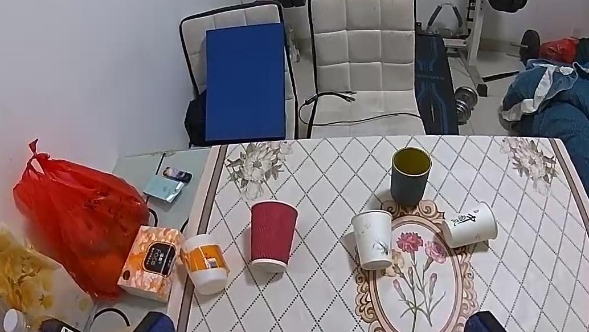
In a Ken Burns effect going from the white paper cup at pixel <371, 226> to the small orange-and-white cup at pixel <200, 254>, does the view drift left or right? Left.
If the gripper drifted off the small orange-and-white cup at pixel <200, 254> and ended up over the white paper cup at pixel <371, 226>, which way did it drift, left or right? Right.
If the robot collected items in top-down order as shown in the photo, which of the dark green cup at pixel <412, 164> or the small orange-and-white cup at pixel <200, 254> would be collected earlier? The dark green cup.
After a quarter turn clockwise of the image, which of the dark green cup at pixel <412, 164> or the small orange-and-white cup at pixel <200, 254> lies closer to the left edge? The small orange-and-white cup.
